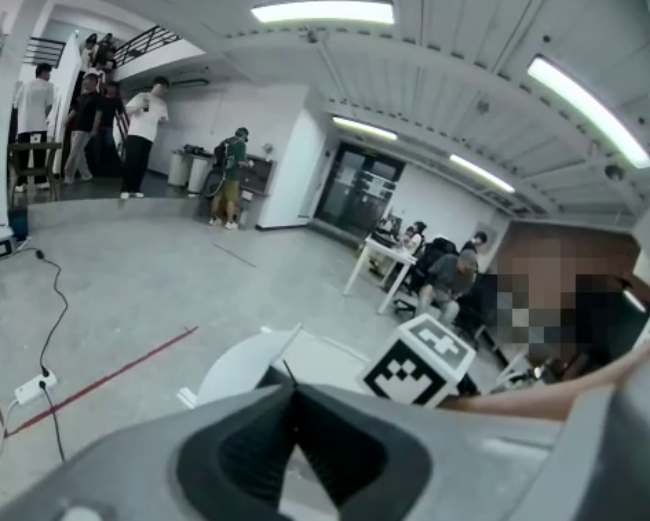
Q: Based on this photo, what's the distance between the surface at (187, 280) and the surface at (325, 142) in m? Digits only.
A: 4.20
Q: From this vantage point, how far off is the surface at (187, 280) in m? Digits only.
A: 1.54
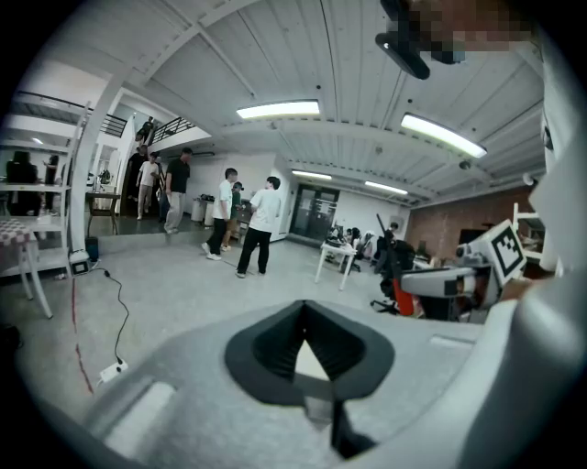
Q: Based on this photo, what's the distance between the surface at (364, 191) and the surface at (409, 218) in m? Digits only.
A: 2.24
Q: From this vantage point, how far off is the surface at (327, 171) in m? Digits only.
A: 3.87
